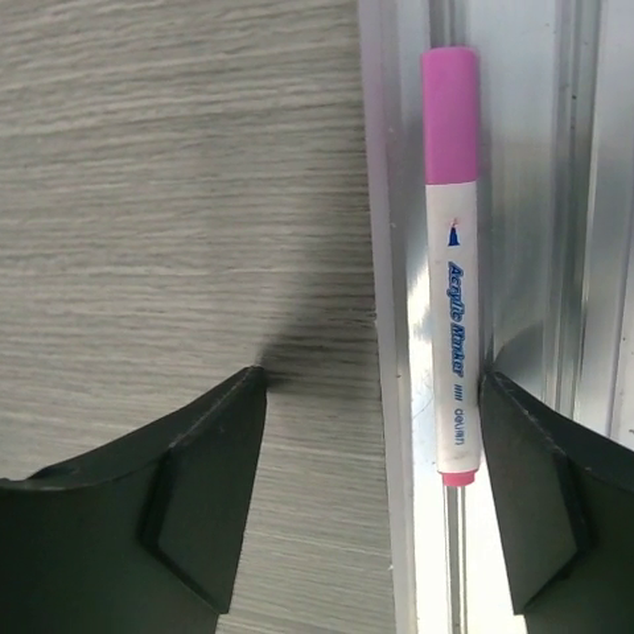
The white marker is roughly 1.1cm across.
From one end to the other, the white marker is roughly 11.3cm.
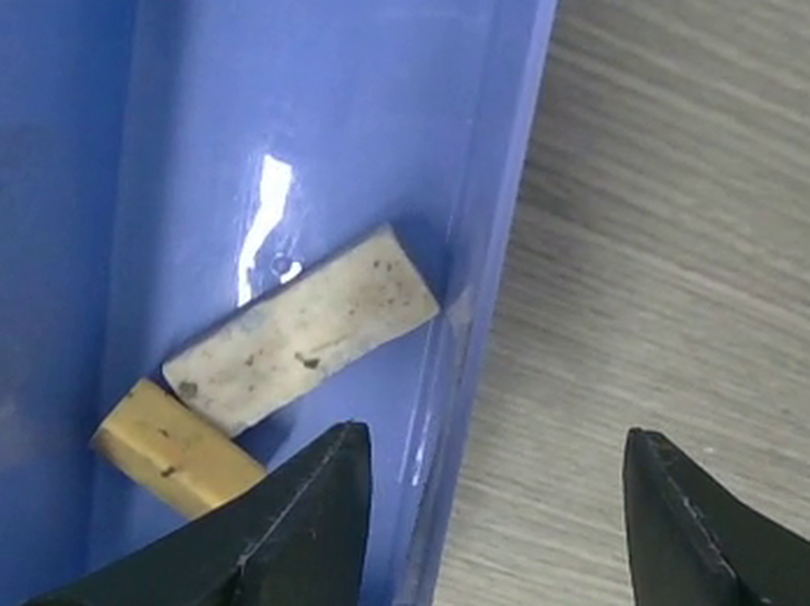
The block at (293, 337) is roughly 2.0cm across.
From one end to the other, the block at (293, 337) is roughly 5.5cm.
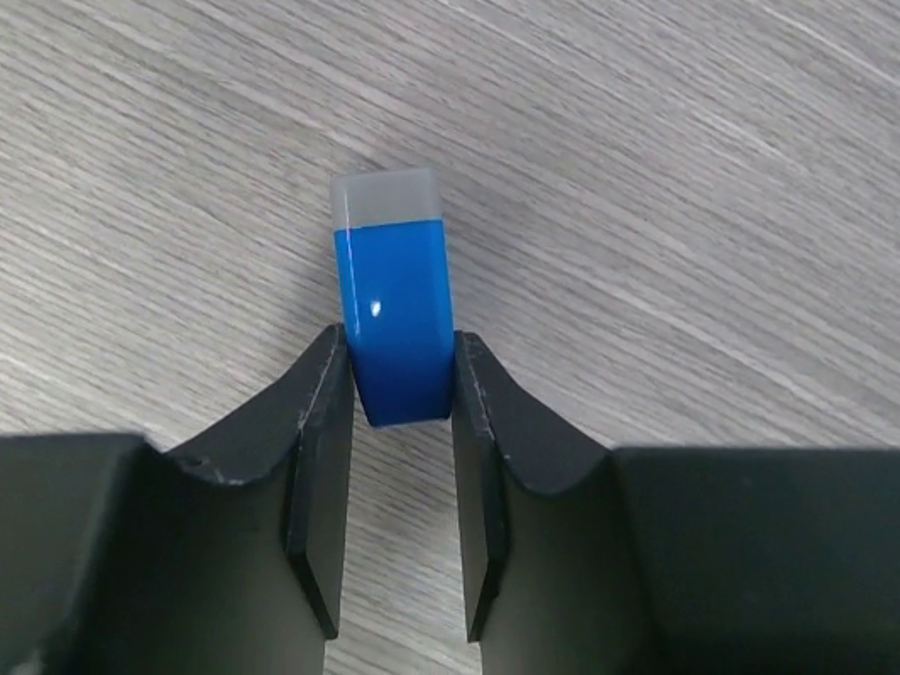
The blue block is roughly 2.0cm across.
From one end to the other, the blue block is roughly 4.8cm.
